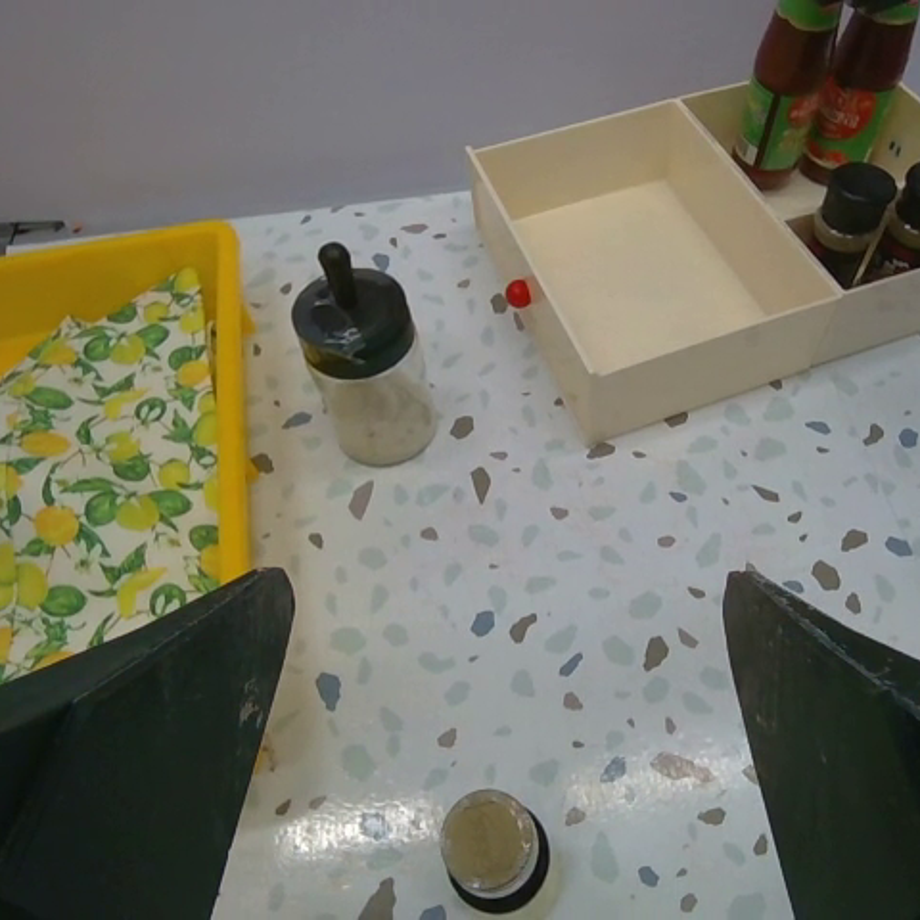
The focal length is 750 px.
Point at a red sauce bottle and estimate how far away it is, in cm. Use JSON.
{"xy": [796, 46], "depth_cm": 50.5}
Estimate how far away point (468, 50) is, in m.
0.558
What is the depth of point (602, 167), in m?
0.580
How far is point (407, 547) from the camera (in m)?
0.443
